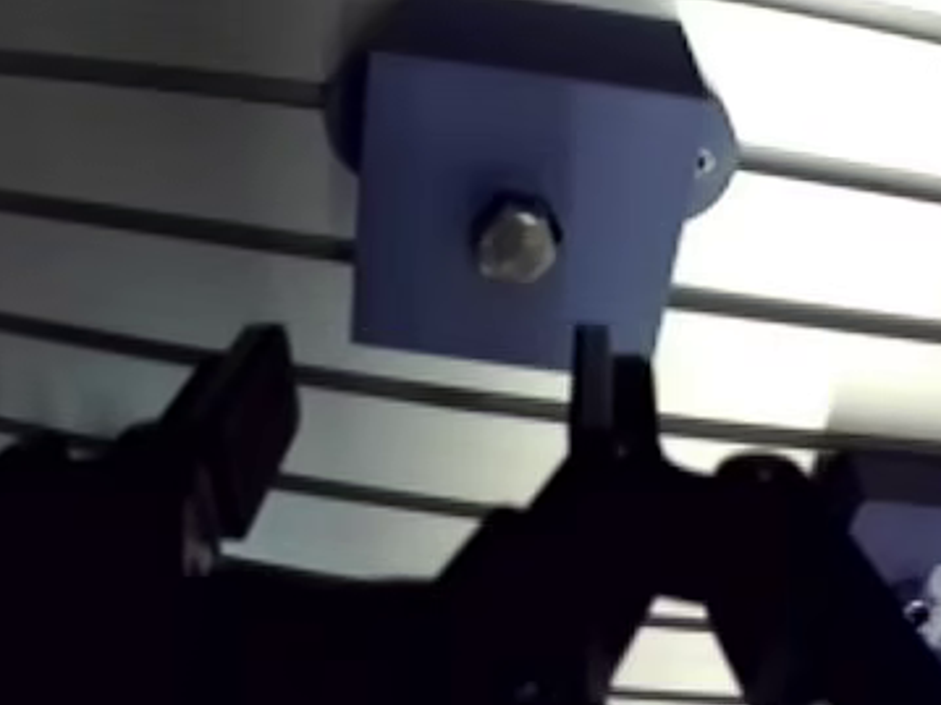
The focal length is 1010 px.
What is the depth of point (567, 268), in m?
0.232
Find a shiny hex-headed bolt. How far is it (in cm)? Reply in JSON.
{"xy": [517, 229], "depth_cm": 21.7}
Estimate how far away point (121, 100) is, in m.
0.282
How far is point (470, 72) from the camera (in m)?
0.210
